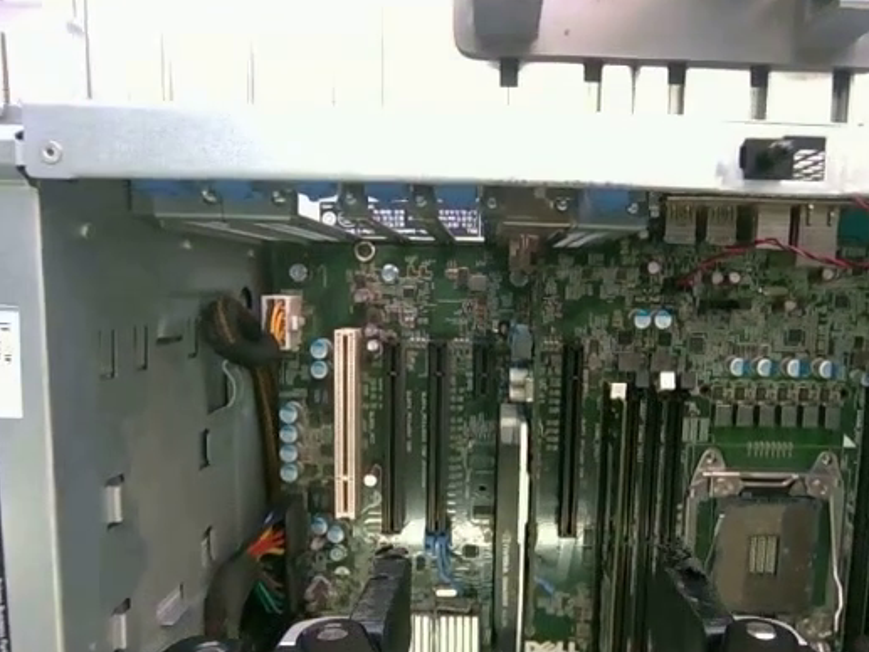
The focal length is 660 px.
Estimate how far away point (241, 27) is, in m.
0.309
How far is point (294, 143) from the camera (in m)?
0.149
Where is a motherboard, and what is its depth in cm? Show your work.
Pixel: (481, 407)
Opposite edges: (283, 466), (858, 481)
Span in the image = √((858 - 283)² + (481 - 466)²) = 575 px
True span ≈ 27.1 cm
Depth = focal length · true span / span in the image = 660 · 27.1 / 575 = 31.1 cm
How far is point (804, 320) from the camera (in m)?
0.306
